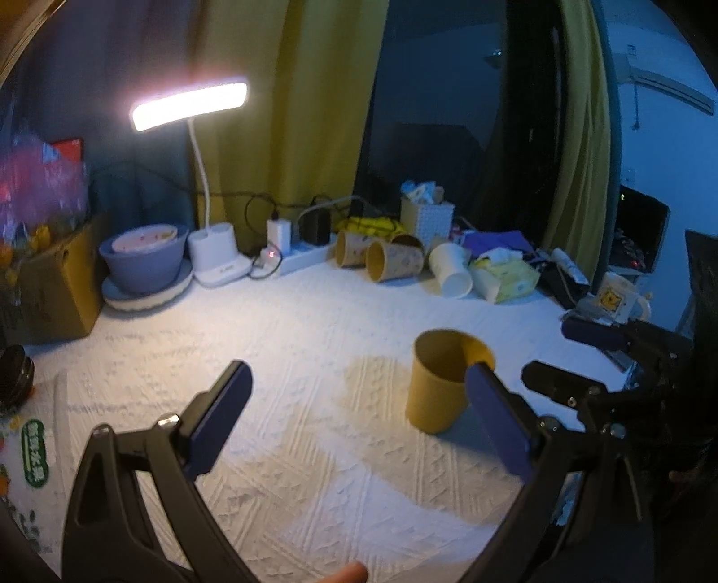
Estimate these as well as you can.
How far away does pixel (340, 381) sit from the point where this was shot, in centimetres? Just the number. 28.1
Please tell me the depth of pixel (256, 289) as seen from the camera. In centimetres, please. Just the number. 42.5
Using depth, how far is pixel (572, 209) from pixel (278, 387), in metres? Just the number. 1.359
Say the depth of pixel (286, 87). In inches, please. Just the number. 15.1
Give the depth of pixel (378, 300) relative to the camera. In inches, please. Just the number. 17.3
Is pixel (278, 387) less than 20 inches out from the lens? yes
